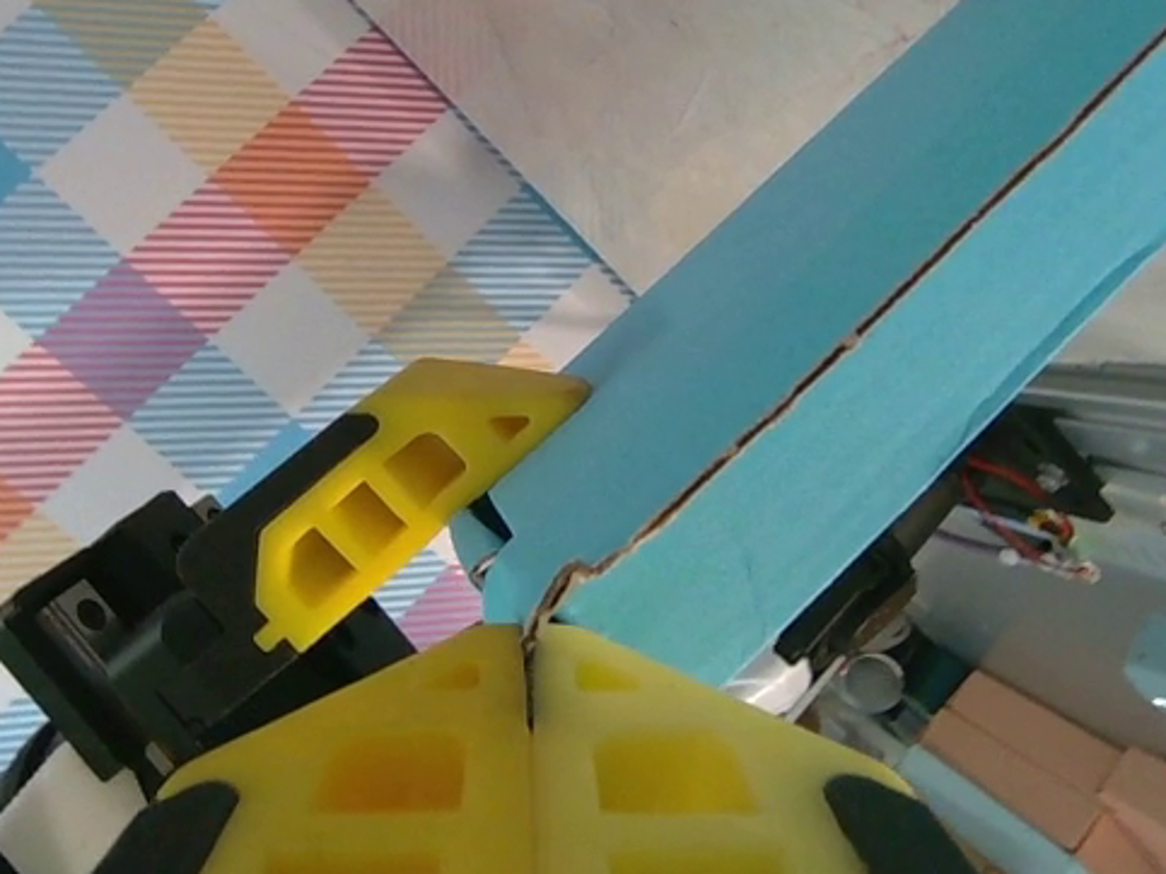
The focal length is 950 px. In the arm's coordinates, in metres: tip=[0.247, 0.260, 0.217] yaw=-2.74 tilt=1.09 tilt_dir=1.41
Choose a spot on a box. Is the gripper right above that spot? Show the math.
Box: pixel (959, 293)
Going straight down, the gripper lands at: (1068, 99)
Offset right in the picture ≈ 0.006 m (as if seen from straight overhead; perspective puts the point's pixel left of the landing spot)
Offset up in the picture ≈ -0.008 m
Picture right, in the arm's axes = (cos(yaw), sin(yaw)) = (cos(-2.74), sin(-2.74)) = (-0.920, -0.391)
Picture up, in the arm's axes = (-sin(yaw), cos(yaw)) = (0.391, -0.920)
Move = offset right * picture right + offset up * picture up = 0.006 * (-0.920, -0.391) + (-0.008) * (0.391, -0.920) = (-0.009, 0.005) m
New position = tip + move = (0.247, 0.260) + (-0.009, 0.005) = (0.238, 0.265) m
Distance to move = sqrt((-0.009)^2 + 0.005^2) = 0.010 m
Lined up (within 0.02 m)? 0.010 < 0.02, so yes
